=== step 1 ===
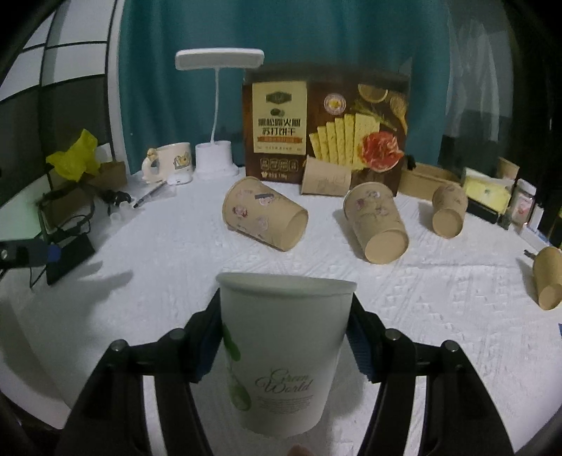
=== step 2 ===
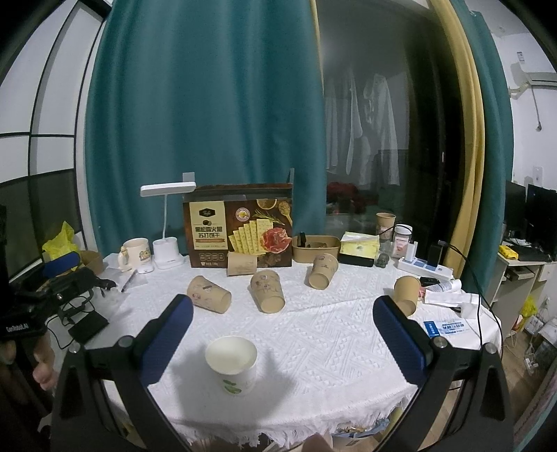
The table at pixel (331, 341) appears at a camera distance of 363 millimeters.
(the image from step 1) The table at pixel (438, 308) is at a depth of 169 millimeters.
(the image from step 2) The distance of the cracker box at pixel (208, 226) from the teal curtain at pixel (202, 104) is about 409 millimeters.
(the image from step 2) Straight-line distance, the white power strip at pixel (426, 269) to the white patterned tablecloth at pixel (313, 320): 396 millimeters.
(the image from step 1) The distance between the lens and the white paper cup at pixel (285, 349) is 70 millimeters.
